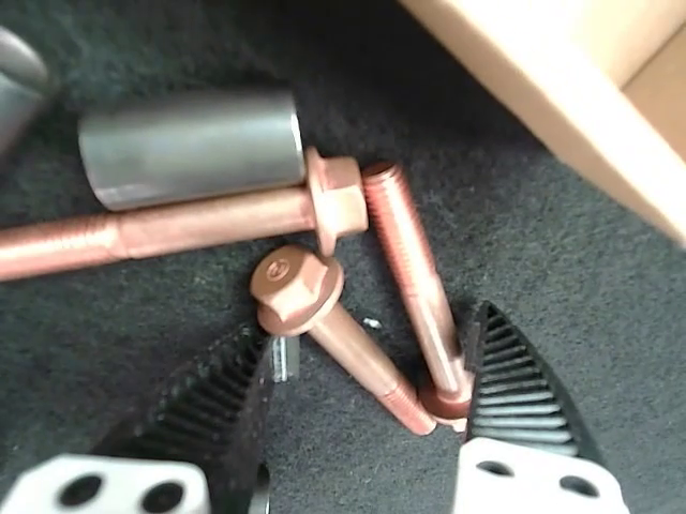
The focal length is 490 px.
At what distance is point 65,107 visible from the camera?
10.0 cm

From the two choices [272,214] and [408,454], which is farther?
[408,454]

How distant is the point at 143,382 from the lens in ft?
0.415

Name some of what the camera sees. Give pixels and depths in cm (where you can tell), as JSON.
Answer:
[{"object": "cardboard box", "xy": [557, 87]}, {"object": "grey sleeve", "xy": [188, 145], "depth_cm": 8.9}]

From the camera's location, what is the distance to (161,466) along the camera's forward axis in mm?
76

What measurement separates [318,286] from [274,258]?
0.49 inches

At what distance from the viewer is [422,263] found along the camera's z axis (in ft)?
0.388

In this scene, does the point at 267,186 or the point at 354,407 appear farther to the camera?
the point at 354,407

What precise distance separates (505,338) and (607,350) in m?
0.073

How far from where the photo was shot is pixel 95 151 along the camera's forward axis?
3.43 inches

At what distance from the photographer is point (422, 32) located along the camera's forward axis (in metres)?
0.103

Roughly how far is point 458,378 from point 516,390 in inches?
1.27

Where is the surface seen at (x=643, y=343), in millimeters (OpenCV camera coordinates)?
(100, 30, 157)

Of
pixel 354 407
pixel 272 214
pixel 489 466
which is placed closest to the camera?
pixel 489 466

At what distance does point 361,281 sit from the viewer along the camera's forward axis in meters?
0.129

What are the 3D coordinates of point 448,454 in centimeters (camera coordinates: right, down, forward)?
(3.9, 7.0, 16.6)

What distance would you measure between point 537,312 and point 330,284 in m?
0.071

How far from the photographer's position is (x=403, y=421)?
0.144m
